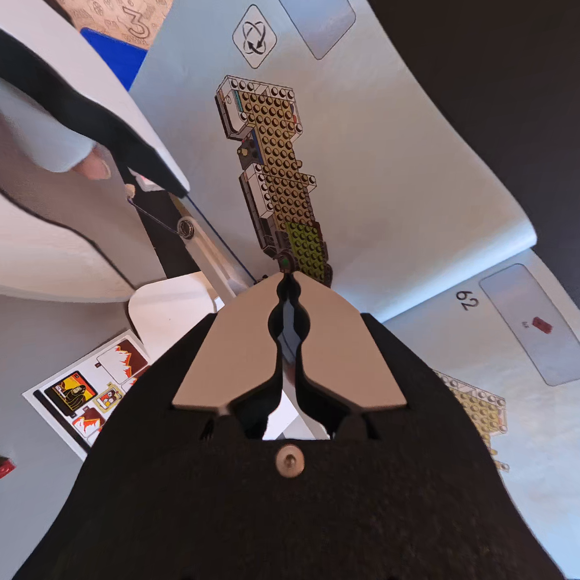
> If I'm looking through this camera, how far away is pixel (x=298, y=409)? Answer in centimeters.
15.0
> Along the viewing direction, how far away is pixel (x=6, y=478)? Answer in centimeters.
16.8
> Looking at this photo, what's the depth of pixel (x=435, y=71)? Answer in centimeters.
9.6
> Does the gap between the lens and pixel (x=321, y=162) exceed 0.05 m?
yep
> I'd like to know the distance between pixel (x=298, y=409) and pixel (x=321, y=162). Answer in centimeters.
13.8
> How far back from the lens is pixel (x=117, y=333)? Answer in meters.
0.241
